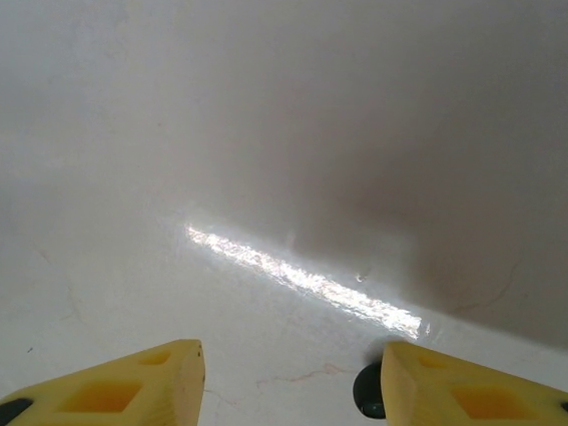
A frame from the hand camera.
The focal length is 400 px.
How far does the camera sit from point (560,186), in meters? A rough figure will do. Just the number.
0.08
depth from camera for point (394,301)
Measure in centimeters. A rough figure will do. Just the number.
11
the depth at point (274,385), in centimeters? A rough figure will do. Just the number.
13
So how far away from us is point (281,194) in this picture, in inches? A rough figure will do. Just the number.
4
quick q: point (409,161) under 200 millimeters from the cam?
Yep
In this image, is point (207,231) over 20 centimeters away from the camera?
Nope
